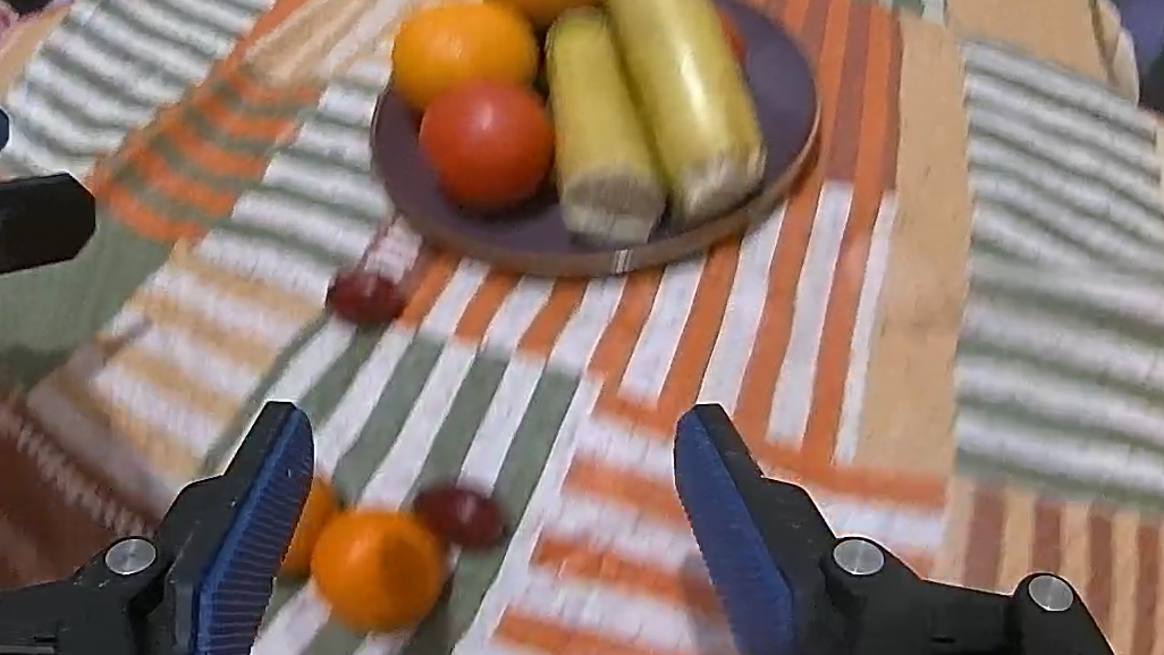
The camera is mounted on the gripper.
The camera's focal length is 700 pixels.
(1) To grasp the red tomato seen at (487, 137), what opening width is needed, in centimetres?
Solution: 4.5cm
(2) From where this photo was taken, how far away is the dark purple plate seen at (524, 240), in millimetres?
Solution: 251mm
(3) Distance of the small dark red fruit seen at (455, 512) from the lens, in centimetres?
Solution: 17.7cm
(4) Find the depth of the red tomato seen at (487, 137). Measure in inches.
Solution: 9.6in
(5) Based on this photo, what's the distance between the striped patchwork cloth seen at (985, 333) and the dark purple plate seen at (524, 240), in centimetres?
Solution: 17.2cm
